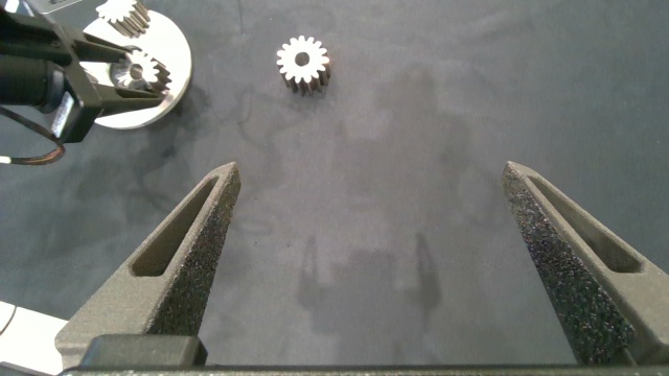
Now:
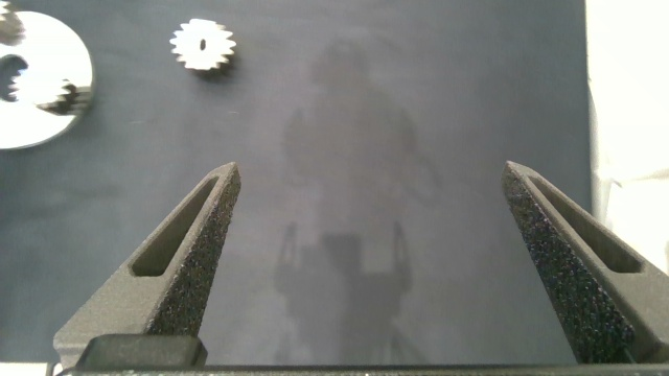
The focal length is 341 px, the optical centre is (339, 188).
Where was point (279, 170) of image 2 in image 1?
[353, 193]
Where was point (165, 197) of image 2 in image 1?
[240, 199]
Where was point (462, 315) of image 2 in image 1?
out of view
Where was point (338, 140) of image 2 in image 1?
[417, 173]
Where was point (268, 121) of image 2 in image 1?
[350, 142]
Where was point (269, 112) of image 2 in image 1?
[353, 133]
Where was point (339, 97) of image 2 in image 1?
[426, 130]
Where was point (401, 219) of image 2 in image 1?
[471, 267]
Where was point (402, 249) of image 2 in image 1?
[467, 299]
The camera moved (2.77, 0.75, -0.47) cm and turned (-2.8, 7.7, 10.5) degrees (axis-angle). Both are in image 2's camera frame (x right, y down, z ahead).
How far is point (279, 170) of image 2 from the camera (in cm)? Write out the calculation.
In image 1: (353, 193)
Lens distortion: small
Without the rotation = (353, 193) rotated by (2.8, -7.7, -10.5) degrees = (306, 178)
Parallax in x = 306 - 279 = 27 px
Pixels from centre = 306 - 339 = -33 px
Depth = (focal length * move right - pixels from centre * move ahead) / parallax = (341 * 2.77 - (-33) * (-0.47)) / 27 = (944.57 - 15.51) / 27 = 929.06 / 27 = 34.4 cm
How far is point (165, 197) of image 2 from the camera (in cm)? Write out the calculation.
In image 1: (240, 199)
Lens distortion: small
Without the rotation = (240, 199) rotated by (2.8, -7.7, -10.5) degrees = (191, 206)
Parallax in x = 191 - 165 = 26 px
Pixels from centre = 191 - 339 = -148 px
Depth = (focal length * move right - pixels from centre * move ahead) / parallax = (341 * 2.77 - (-148) * (-0.47)) / 26 = (944.57 - 69.56) / 26 = 875.01 / 26 = 33.7 cm
